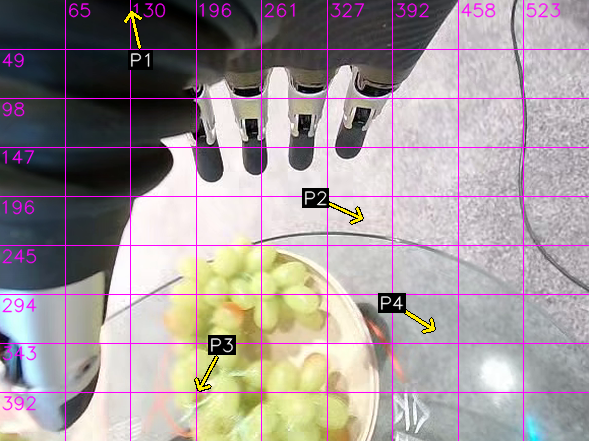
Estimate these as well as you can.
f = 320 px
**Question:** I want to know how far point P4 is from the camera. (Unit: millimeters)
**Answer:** 606 mm.

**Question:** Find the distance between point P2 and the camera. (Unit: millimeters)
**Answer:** 734 mm.

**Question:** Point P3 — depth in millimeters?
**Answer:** 205 mm.

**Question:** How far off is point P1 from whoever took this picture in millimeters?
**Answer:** 42 mm.

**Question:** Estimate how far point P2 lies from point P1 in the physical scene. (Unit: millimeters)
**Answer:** 713 mm.

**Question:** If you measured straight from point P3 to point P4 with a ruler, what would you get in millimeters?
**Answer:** 519 mm.

